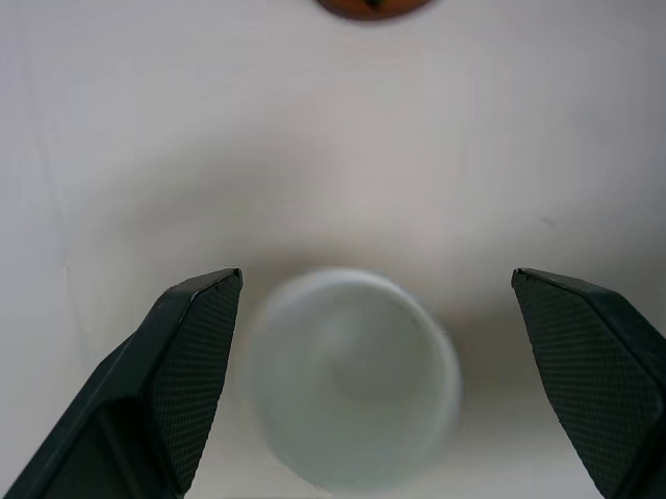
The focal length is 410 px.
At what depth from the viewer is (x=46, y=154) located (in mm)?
303

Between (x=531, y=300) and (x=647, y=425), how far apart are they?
0.039 metres

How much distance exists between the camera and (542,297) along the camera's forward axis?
0.090 metres

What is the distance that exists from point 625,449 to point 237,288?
8.3 cm

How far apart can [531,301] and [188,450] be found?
0.262 ft

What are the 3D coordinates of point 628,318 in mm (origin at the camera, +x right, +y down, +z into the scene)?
(50, 12, 69)

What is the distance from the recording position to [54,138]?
0.302m

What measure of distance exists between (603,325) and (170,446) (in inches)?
2.92

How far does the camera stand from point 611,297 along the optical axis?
0.074 meters

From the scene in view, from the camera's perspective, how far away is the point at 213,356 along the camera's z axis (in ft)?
0.272

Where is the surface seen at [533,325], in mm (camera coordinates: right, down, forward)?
(47, 18, 96)

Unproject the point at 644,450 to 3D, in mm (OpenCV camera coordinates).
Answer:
(48, 31, 62)

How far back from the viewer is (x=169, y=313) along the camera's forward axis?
0.232ft

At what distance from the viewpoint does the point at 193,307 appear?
0.240ft

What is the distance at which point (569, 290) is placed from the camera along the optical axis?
0.080m

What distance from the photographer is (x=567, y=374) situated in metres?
0.080
